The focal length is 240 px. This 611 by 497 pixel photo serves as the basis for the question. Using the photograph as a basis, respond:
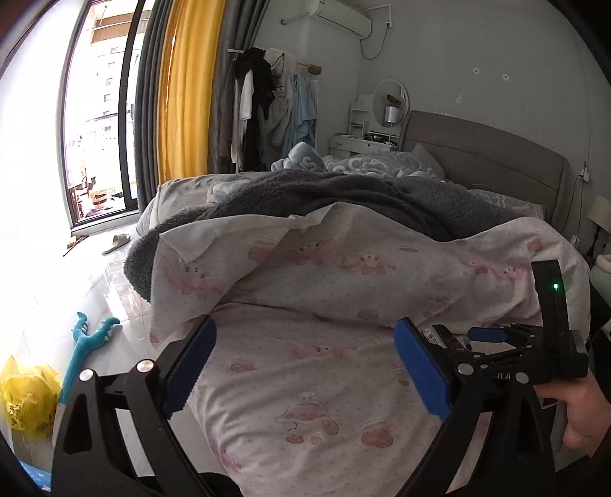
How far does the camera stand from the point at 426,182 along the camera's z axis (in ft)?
1.462

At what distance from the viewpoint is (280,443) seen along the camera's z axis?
0.531ft

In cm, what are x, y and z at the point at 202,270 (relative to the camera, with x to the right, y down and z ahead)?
(-11.4, 1.9, 24.6)

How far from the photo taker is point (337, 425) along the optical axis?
0.567ft

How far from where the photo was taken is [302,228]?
11.12 inches

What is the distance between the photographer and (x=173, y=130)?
1350mm

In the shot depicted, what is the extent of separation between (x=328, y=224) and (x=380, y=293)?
0.115 metres

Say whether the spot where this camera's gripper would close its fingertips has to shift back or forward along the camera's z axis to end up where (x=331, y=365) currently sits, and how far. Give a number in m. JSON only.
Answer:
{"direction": "forward", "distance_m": 0.105}

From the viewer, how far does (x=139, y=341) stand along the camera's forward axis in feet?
2.236

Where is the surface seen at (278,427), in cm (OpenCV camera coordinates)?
(-2.4, 16.2, 17.3)

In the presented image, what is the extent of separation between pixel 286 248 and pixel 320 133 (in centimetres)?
231.2

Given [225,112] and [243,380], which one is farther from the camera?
[225,112]

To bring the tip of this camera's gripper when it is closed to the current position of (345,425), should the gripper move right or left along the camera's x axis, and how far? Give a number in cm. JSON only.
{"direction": "right", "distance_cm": 3.9}

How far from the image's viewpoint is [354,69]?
2058 mm

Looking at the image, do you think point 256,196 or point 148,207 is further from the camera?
point 148,207

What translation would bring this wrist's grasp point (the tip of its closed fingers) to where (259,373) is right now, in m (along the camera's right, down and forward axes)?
(-0.047, 0.092, 0.092)

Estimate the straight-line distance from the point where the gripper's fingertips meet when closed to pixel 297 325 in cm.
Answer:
17.9

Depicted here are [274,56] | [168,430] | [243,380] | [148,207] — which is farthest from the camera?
[274,56]

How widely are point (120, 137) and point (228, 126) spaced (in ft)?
3.216

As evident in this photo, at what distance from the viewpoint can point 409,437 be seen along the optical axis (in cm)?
15.4

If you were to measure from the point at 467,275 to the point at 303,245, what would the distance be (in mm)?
251

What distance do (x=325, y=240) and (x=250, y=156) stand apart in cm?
160.3

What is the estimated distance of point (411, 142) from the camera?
1.771 m

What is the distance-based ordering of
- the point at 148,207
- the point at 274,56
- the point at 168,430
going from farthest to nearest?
the point at 274,56
the point at 148,207
the point at 168,430

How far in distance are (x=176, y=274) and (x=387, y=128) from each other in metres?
2.444

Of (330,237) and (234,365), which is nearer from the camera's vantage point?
(234,365)

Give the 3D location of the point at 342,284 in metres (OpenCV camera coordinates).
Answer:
(0.049, 0.040, 0.295)
